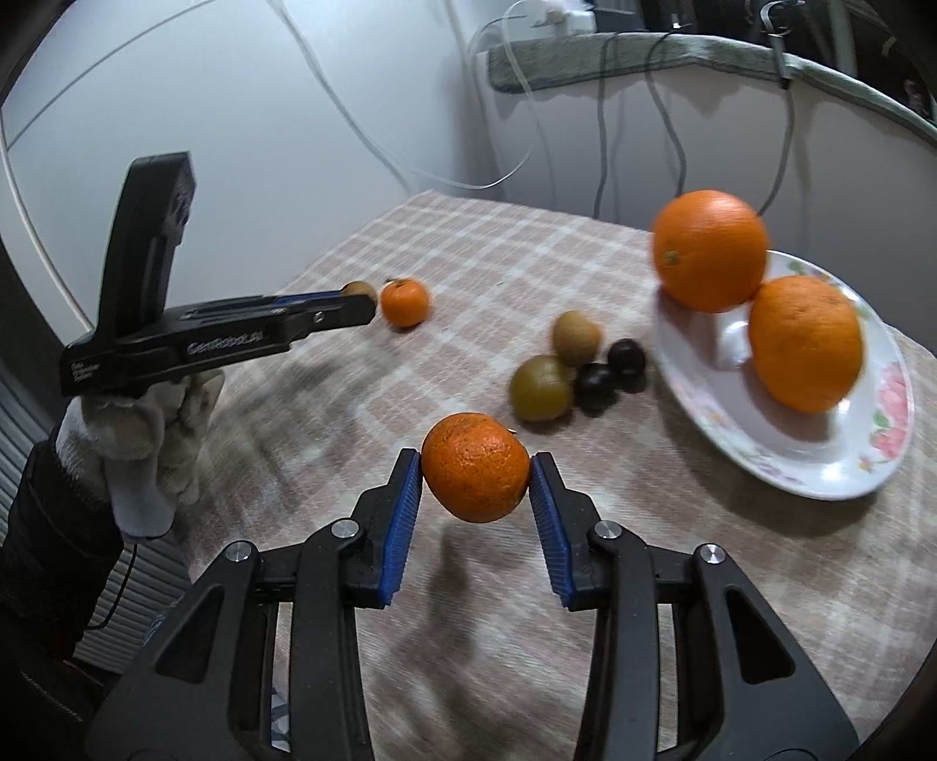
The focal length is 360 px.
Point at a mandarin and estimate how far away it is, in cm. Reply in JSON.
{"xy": [476, 467], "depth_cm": 10.5}
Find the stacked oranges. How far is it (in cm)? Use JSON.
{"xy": [710, 249], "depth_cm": 13.0}
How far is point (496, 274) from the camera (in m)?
0.279
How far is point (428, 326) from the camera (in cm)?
25.8
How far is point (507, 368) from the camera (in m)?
0.213
